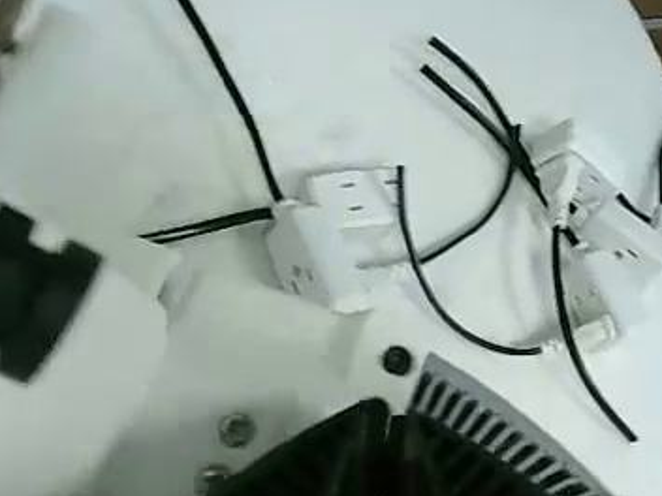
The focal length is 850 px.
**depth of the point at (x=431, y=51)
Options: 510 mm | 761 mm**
510 mm

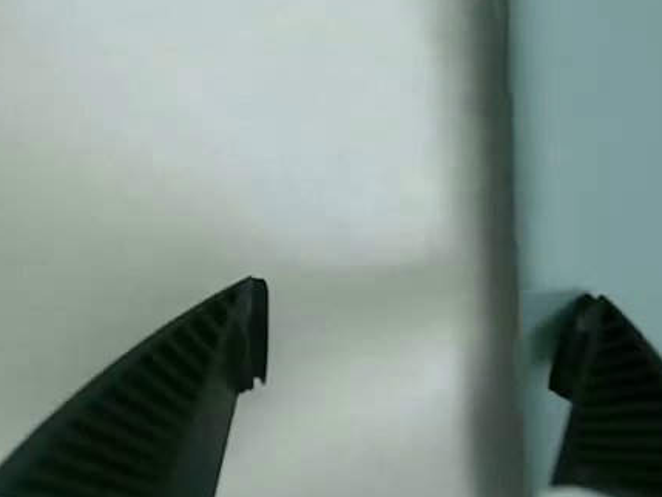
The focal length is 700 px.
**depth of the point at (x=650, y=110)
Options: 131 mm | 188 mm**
131 mm

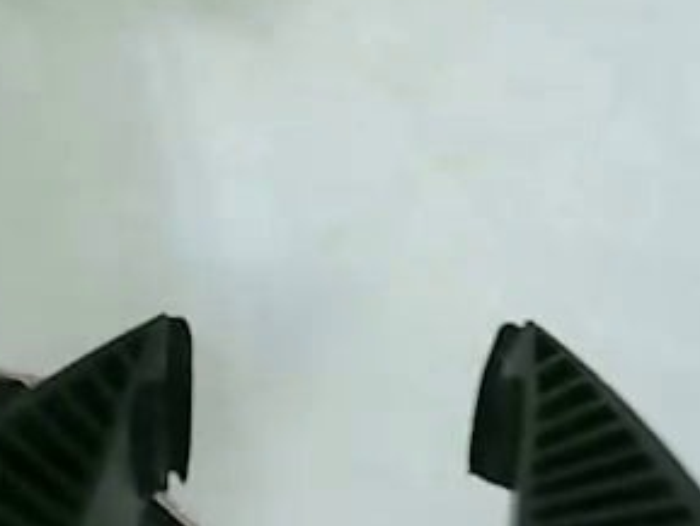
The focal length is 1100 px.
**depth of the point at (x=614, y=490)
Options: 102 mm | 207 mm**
102 mm

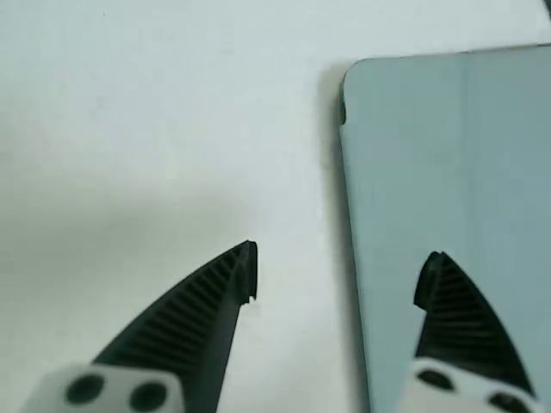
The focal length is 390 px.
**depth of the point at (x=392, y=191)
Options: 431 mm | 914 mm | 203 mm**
203 mm

